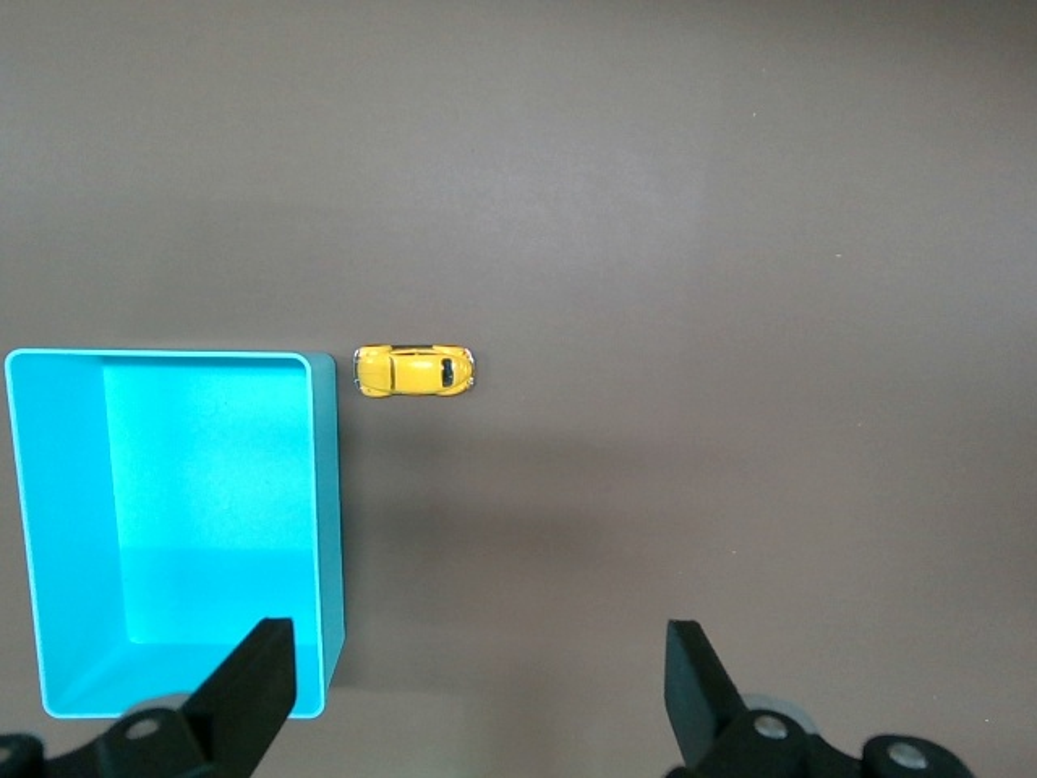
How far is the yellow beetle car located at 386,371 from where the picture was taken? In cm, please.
57.0
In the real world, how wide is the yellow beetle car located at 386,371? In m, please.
0.044
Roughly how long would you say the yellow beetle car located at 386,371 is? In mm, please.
110
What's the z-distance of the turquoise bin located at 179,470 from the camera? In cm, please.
60.7
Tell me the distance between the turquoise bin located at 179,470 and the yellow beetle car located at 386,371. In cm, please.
23.4
